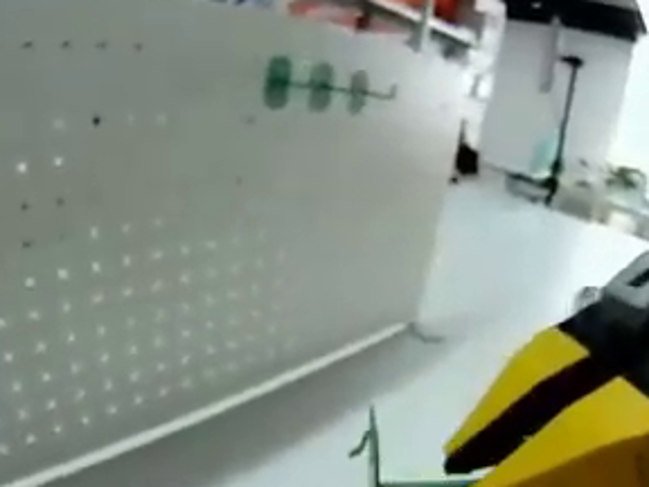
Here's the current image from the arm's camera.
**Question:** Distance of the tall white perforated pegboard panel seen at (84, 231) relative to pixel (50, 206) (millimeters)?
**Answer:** 32

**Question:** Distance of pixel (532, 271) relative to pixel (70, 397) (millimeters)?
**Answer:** 972

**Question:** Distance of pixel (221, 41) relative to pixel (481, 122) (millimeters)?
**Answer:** 5035

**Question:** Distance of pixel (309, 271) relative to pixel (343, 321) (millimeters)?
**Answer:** 101

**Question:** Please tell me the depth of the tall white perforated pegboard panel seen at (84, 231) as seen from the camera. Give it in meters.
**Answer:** 0.302

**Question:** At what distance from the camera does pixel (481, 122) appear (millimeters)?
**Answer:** 4902

